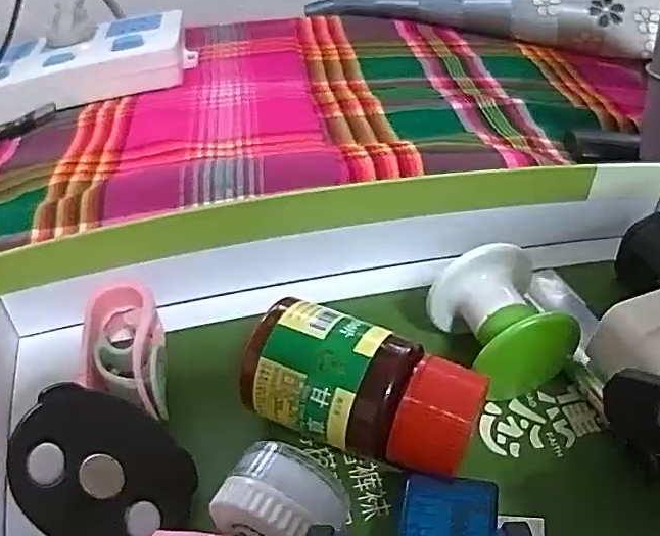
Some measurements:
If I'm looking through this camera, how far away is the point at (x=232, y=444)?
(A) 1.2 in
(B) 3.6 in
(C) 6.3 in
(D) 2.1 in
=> (C) 6.3 in
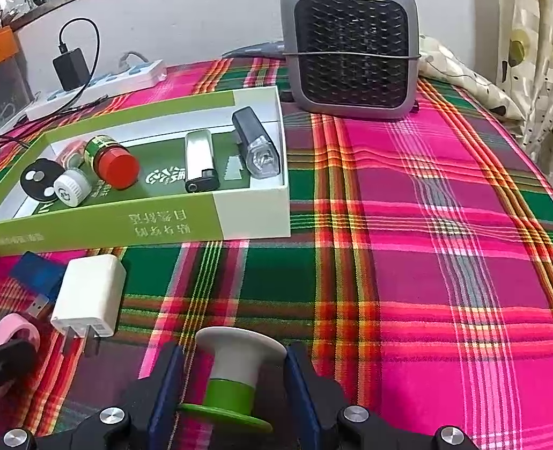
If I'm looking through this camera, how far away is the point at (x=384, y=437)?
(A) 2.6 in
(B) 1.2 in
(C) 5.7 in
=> (A) 2.6 in
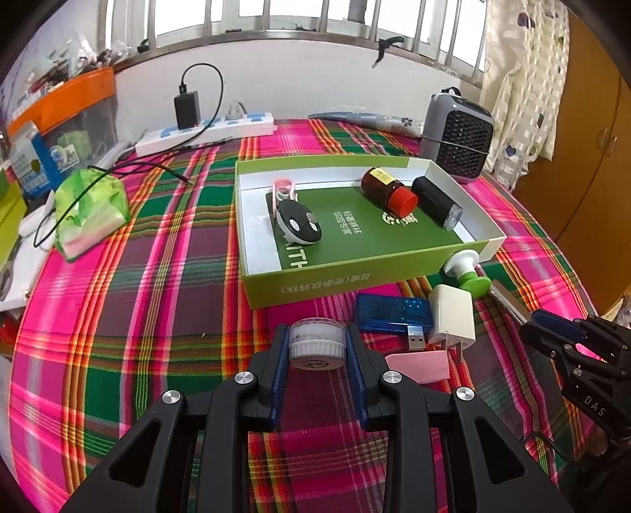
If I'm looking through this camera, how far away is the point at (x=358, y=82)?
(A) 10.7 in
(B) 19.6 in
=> (B) 19.6 in
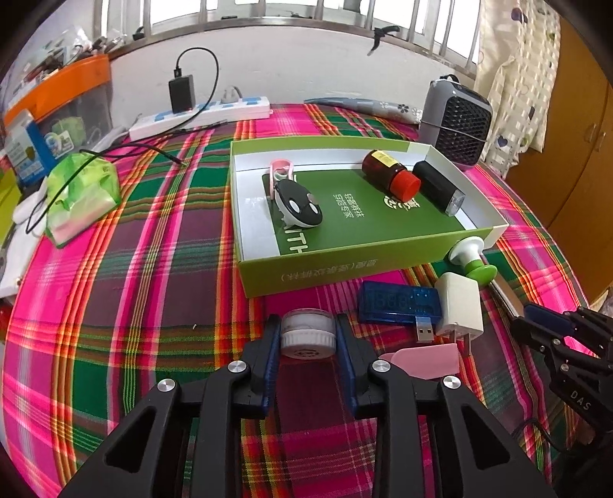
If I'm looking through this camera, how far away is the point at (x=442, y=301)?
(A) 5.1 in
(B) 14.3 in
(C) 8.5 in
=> (A) 5.1 in
